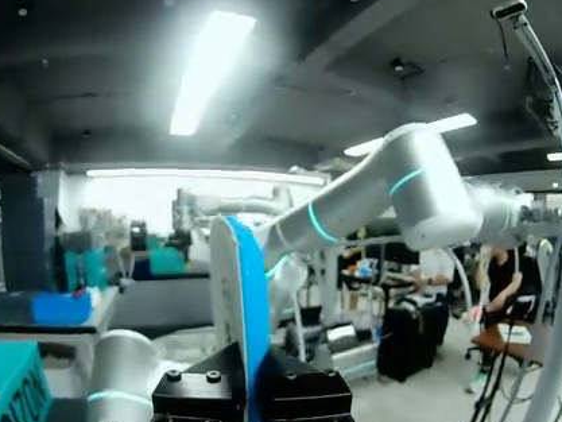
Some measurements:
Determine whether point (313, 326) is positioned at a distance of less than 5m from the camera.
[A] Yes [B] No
A
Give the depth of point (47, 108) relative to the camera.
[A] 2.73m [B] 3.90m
A
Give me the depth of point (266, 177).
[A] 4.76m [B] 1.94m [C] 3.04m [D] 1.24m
A
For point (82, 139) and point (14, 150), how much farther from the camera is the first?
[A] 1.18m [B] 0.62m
A
